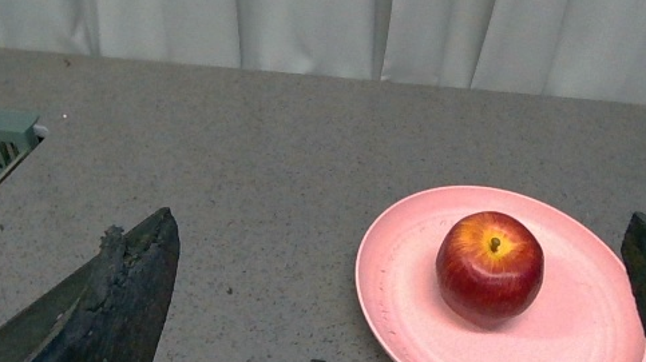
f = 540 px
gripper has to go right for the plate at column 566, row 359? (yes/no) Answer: yes
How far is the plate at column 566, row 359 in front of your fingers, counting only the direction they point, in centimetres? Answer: approximately 17.5 centimetres
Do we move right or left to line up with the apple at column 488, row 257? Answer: right
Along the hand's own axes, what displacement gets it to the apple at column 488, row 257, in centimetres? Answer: right: 9.2 centimetres / down: 20.2 centimetres / forward: 20.6 centimetres
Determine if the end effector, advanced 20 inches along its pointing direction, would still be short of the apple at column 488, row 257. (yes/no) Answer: no
